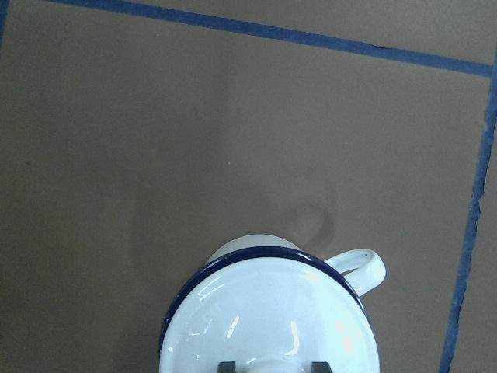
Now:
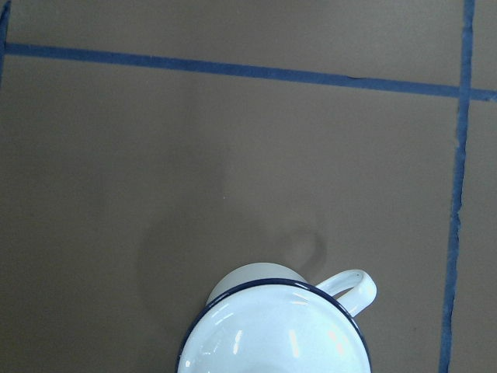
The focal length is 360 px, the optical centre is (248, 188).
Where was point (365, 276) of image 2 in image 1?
[374, 256]
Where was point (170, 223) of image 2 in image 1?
[171, 186]
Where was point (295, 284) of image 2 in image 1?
[300, 255]
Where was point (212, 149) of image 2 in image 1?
[221, 112]
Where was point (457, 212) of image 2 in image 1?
[478, 200]
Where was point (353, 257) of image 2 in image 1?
[361, 238]
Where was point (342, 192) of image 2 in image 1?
[356, 168]
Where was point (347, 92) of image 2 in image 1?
[370, 62]
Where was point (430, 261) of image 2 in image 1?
[443, 250]
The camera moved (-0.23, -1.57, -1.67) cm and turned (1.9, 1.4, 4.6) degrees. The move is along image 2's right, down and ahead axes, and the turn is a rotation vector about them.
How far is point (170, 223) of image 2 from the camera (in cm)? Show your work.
In image 1: (171, 186)
Lens distortion: small
Corrected for the turn = (171, 186) rotated by (-1.9, -1.4, -4.6) degrees = (162, 205)
Shift in y = 205 - 223 = -18 px
Pixels from centre = 205 - 188 = 17 px
Depth = (focal length * move down - pixels from centre * move ahead) / shift = (360 * (-1.57) - 17 * (-1.67)) / (-18) = (-565.2 - (-28.39)) / (-18) = -536.81 / (-18) = 29.8 cm
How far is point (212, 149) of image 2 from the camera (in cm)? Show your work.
In image 1: (221, 112)
Lens distortion: small
Corrected for the turn = (221, 112) rotated by (-1.9, -1.4, -4.6) degrees = (207, 127)
Shift in y = 127 - 149 = -22 px
Pixels from centre = 127 - 188 = -61 px
Depth = (focal length * move down - pixels from centre * move ahead) / shift = (360 * (-1.57) - (-61) * (-1.67)) / (-22) = (-565.2 - 101.87) / (-22) = -667.07 / (-22) = 30.3 cm
